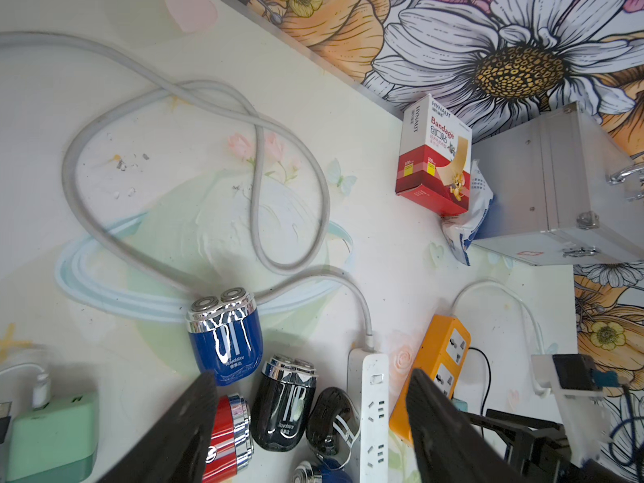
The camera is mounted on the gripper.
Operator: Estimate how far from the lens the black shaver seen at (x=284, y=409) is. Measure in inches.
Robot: 9.6 inches.
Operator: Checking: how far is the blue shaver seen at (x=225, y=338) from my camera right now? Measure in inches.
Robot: 8.5 inches.
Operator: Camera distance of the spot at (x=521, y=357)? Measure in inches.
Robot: 20.6 inches.
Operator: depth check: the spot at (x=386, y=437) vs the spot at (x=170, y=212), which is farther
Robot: The spot at (x=386, y=437).
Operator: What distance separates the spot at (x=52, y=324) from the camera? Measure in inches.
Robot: 7.6 inches.
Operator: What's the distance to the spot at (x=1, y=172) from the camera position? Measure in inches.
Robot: 7.3 inches.
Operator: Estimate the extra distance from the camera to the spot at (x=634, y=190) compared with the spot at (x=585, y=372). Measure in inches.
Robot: 5.4 inches.
